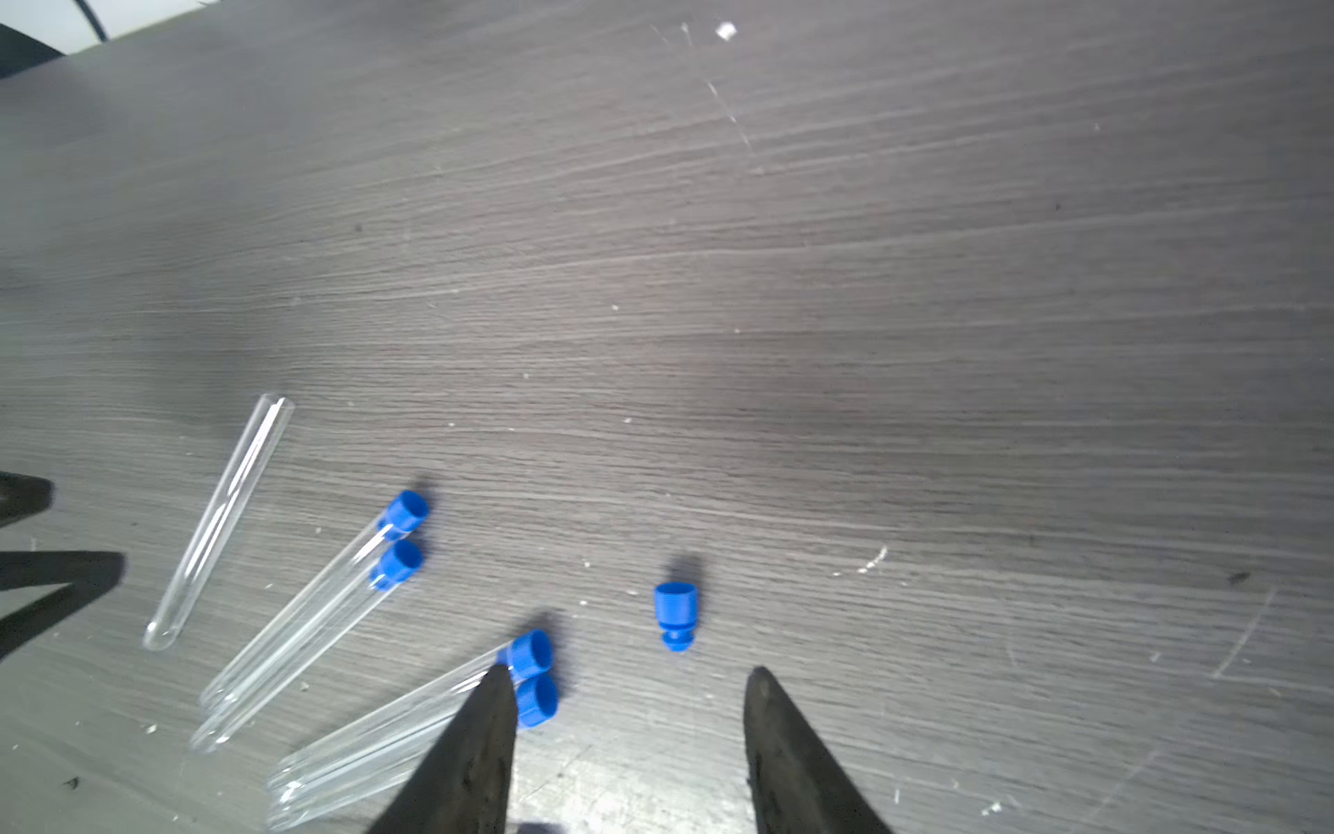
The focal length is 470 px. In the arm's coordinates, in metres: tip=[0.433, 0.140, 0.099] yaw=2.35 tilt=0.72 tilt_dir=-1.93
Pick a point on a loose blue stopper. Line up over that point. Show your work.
Loose blue stopper: at (677, 614)
Spot straight below the gripper: (727, 607)
Error right in the image ≈ -0.016 m
Error up in the image ≈ 0.000 m
Image right, in the arm's axes = (cos(yaw), sin(yaw)) = (cos(2.35), sin(2.35)) = (-0.703, 0.711)
Image up, in the arm's axes = (-sin(yaw), cos(yaw)) = (-0.711, -0.703)
Move = error right * image right + error up * image up = -0.016 * (-0.703, 0.711) + 0.000 * (-0.711, -0.703) = (0.011, -0.011) m
Target = tip + move = (0.433, 0.140) + (0.011, -0.011) = (0.444, 0.129) m
Distance to move = sqrt(0.011^2 + (-0.011)^2) = 0.016 m
Lined up already (within 0.02 m)? 0.016 < 0.02, so yes
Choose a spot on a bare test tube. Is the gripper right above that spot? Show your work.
Bare test tube: at (217, 520)
Spot straight below the gripper: (727, 607)
Error right in the image ≈ -0.303 m
Error up in the image ≈ 0.026 m
Image right, in the arm's axes = (cos(yaw), sin(yaw)) = (cos(2.35), sin(2.35)) = (-0.703, 0.711)
Image up, in the arm's axes = (-sin(yaw), cos(yaw)) = (-0.711, -0.703)
Move = error right * image right + error up * image up = -0.303 * (-0.703, 0.711) + 0.026 * (-0.711, -0.703) = (0.195, -0.234) m
Target = tip + move = (0.433, 0.140) + (0.195, -0.234) = (0.628, -0.094) m
Distance to move = sqrt(0.195^2 + (-0.234)^2) = 0.305 m
Lined up (within 0.02 m)? 0.305 >= 0.02, so no
